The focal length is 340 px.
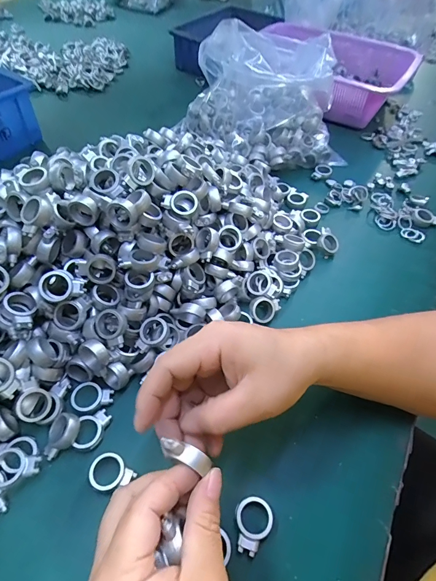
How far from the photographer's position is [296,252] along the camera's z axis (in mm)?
378

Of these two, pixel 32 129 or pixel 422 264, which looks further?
pixel 32 129

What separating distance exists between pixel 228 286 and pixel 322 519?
0.206 m

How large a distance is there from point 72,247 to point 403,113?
59.7 cm

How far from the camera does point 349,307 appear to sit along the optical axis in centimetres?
38.1

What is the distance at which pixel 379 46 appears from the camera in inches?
23.68

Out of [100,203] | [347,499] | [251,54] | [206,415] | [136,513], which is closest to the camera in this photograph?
[136,513]

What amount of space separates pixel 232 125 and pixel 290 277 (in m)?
0.256

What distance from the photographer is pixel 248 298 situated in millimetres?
355

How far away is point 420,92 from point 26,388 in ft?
2.490

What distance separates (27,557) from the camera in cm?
22.9

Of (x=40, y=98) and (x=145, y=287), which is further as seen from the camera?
(x=40, y=98)

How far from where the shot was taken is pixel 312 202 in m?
0.468

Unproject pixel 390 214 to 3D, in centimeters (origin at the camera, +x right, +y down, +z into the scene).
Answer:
(22.5, -9.9, 44.6)

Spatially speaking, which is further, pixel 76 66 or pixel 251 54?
pixel 76 66

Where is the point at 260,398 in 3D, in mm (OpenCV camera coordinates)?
(25, 65, 205)

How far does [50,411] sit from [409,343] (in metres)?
0.286

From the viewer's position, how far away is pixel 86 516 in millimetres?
243

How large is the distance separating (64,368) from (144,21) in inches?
38.69

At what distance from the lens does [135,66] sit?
0.745 metres

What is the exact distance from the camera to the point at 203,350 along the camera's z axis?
0.682ft

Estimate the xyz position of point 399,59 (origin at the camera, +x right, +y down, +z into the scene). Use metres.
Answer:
(0.320, -0.406, 0.600)

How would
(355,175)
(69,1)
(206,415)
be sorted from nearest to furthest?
(206,415)
(355,175)
(69,1)
